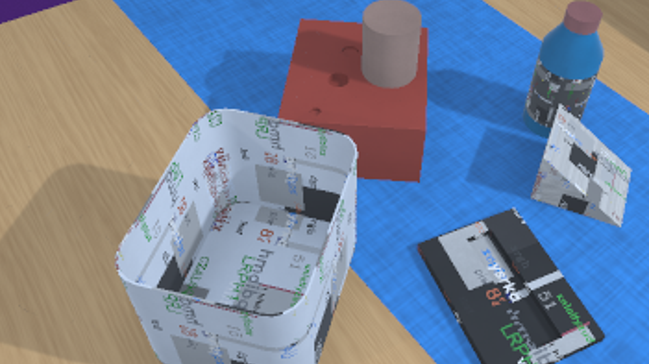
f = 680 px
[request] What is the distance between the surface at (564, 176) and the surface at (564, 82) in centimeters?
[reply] 8.6
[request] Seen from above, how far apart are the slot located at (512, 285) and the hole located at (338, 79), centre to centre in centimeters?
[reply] 21.5
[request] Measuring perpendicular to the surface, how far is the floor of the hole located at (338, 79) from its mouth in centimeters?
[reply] 0.8
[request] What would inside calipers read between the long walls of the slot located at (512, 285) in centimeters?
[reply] 2.3
